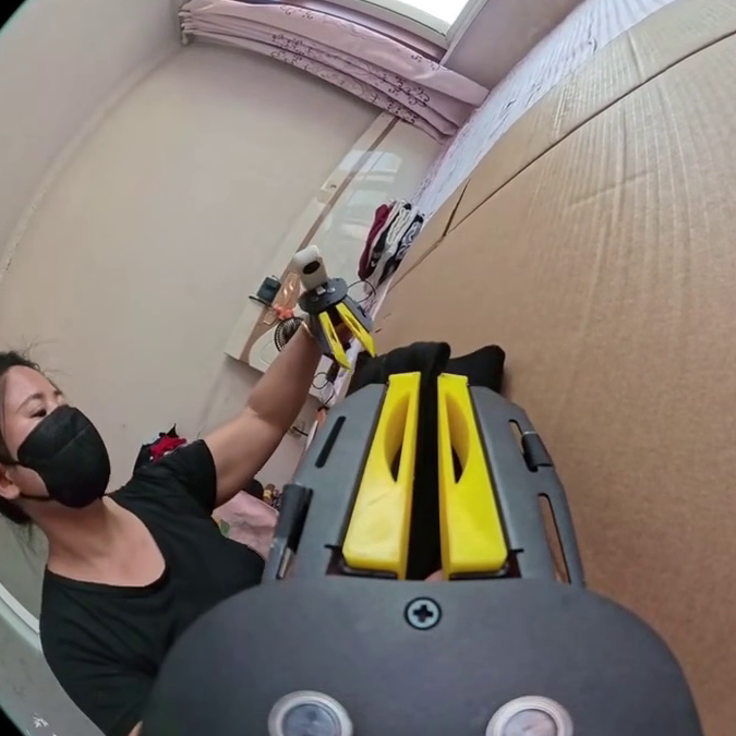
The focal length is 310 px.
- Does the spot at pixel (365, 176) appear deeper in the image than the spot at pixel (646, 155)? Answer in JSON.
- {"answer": true}
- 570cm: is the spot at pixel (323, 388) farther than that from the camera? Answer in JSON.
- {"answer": false}
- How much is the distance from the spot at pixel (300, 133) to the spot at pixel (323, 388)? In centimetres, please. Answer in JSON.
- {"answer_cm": 306}
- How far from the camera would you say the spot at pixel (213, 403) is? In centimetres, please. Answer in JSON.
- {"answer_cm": 287}
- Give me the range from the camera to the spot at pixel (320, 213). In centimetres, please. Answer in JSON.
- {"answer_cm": 305}
